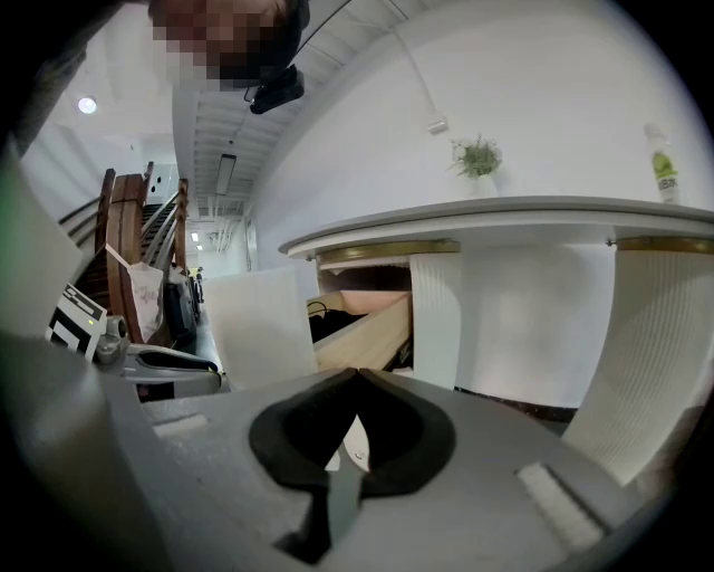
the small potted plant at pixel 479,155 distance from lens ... 0.38 m
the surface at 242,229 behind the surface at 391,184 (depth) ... 2.66 m
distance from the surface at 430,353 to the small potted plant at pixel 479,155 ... 0.60 m
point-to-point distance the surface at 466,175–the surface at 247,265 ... 4.18 m
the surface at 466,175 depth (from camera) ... 0.45 m
